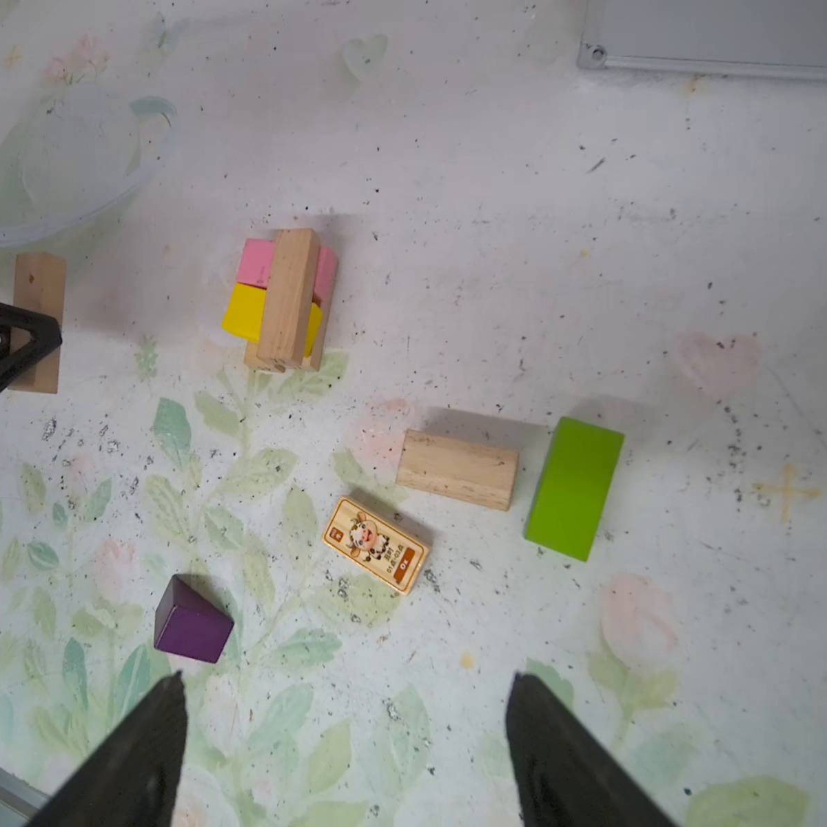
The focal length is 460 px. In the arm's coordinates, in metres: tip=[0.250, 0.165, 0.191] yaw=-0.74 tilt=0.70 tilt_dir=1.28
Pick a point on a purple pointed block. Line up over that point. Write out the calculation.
Purple pointed block: pixel (191, 630)
Going straight down, the gripper lands at: (451, 580)
Gap right in the image: about -0.161 m
Gap up in the image: about -0.032 m
Image right, in the arm's axes = (cos(yaw), sin(yaw)) = (cos(-0.74), sin(-0.74)) = (0.738, -0.674)
Image up, in the arm's axes = (-sin(yaw), cos(yaw)) = (0.674, 0.738)
Move = gap right * image right + gap up * image up = -0.161 * (0.738, -0.674) + (-0.032) * (0.674, 0.738) = (-0.140, 0.085) m
Target = tip + move = (0.250, 0.165) + (-0.140, 0.085) = (0.110, 0.250) m
Length of the move = sqrt((-0.140)^2 + 0.085^2) = 0.164 m
Lined up to begin with (within 0.02 m)? 0.164 >= 0.02, so no
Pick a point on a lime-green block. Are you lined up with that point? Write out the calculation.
Lime-green block: pixel (568, 497)
Going straight down, the gripper lands at: (451, 580)
Gap right in the image: about 0.061 m
Gap up in the image: about 0.042 m
Image right, in the arm's axes = (cos(yaw), sin(yaw)) = (cos(-0.74), sin(-0.74)) = (0.738, -0.674)
Image up, in the arm's axes = (-sin(yaw), cos(yaw)) = (0.674, 0.738)
Move = gap right * image right + gap up * image up = 0.061 * (0.738, -0.674) + 0.042 * (0.674, 0.738) = (0.073, -0.010) m
Target = tip + move = (0.250, 0.165) + (0.073, -0.010) = (0.323, 0.155) m
Length of the move = sqrt(0.073^2 + (-0.010)^2) = 0.074 m
Lined up (within 0.02 m)? 0.074 >= 0.02, so no
